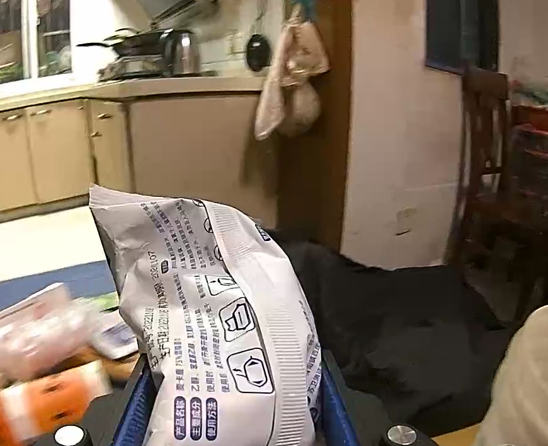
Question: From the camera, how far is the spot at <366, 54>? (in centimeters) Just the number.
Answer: 104.2

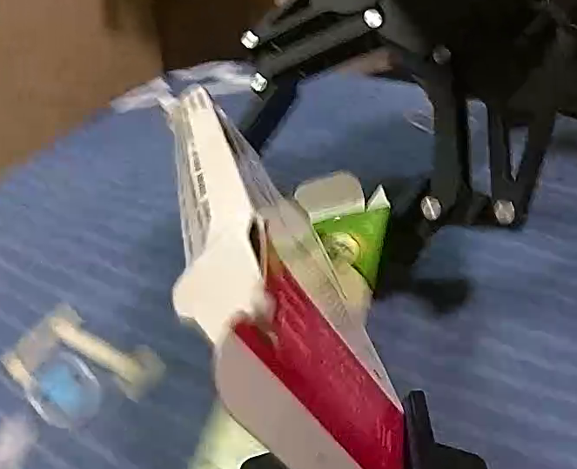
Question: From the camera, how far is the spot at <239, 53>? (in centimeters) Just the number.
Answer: 112.2

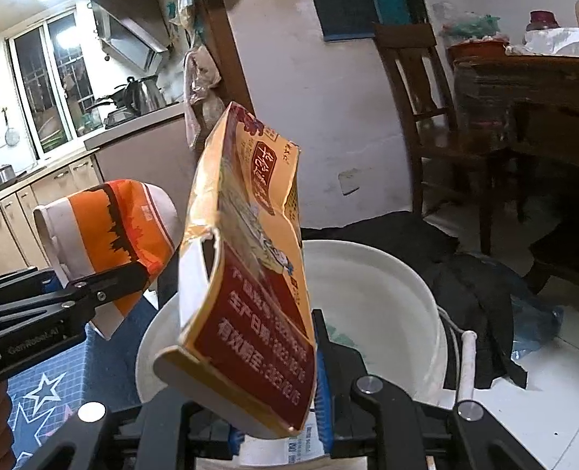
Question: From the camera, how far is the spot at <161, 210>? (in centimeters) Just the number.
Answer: 20.4

